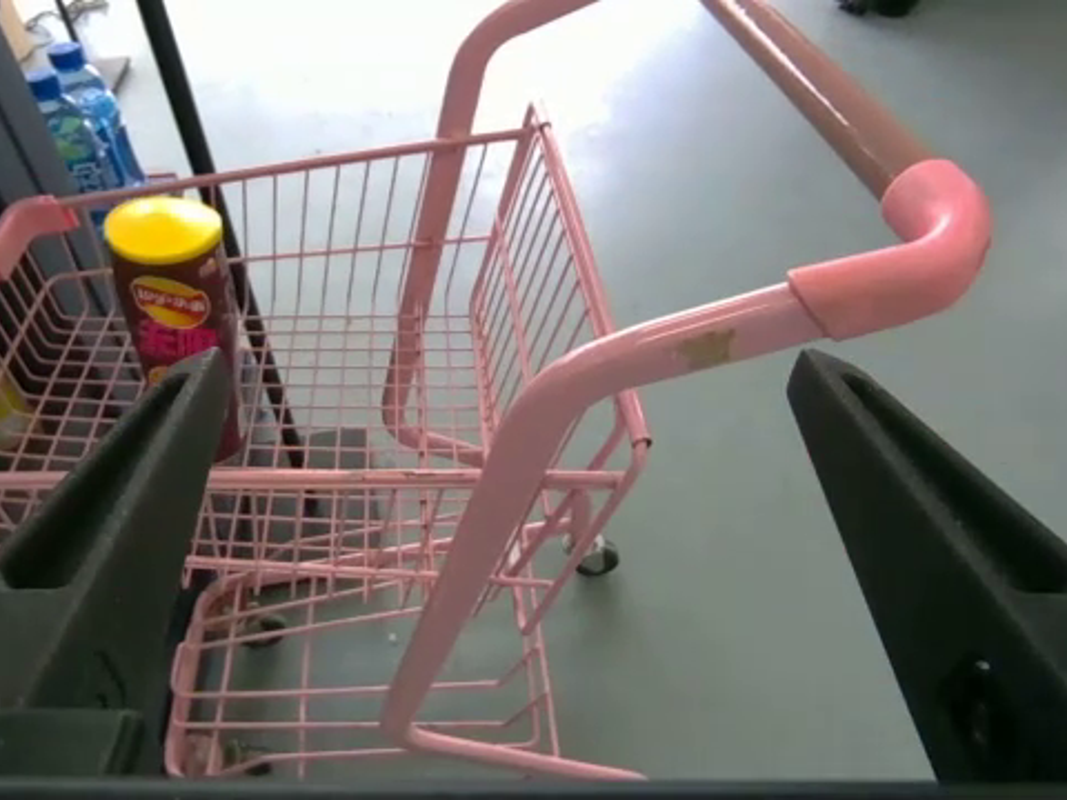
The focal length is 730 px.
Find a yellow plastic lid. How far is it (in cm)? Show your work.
Location: (163, 230)
Endpoints: (105, 230), (221, 230)
Apparent size = 221 - 105 = 116 px
Real size: about 6.1 cm
Distance from the camera = focal length * real size / apparent size = 730 * 6.1 / 116 = 38.4 cm
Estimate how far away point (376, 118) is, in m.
1.97
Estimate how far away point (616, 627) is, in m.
0.95
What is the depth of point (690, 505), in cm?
105.6
